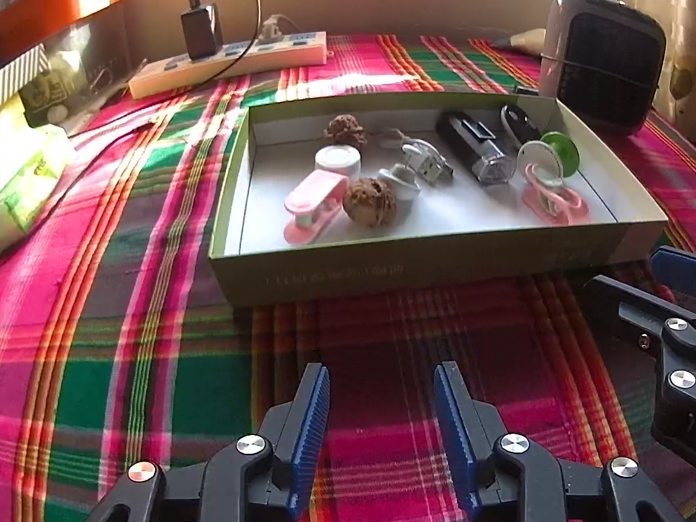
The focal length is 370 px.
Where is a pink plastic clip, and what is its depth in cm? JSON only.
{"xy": [314, 201], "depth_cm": 17.5}
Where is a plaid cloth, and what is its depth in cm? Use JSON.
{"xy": [102, 351], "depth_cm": 14.8}
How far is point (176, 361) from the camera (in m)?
0.15
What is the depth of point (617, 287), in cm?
11.4
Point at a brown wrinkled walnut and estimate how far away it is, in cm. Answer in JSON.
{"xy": [367, 201], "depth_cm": 17.9}
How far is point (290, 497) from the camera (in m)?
0.07
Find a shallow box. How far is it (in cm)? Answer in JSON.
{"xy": [404, 253], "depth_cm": 15.1}
